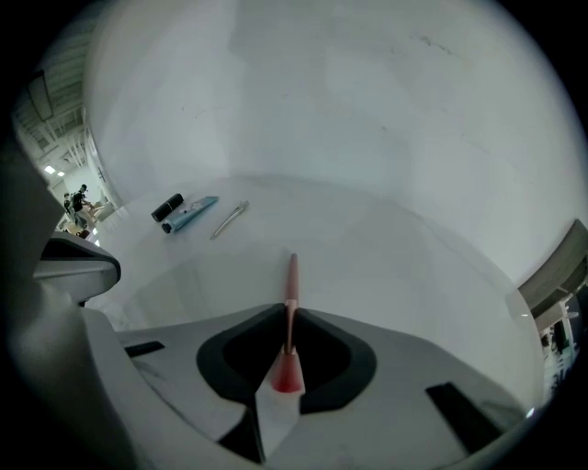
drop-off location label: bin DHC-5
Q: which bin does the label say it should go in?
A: it should go in bin DHC-5.
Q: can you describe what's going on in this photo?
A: a gripper with black fingertips is holding a slim reddish, pointed object over a glossy white table. further back on the table are a black cylinder-like item, a light blue item and a thin silvery pen-like item, with a plain pale wall behind them. at the left edge you can see part of a bigger room with ceiling lights and some people or equipment.
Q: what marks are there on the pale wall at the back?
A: a few small dark scuffs
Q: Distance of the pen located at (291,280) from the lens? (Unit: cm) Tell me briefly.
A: Depth: 12.9 centimetres.
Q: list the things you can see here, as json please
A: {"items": ["gripper with black fingertips", "slim reddish pointed object", "black cylinder-like item", "light blue item", "thin silvery pen-like item", "white table", "pale wall", "ceiling lights"]}
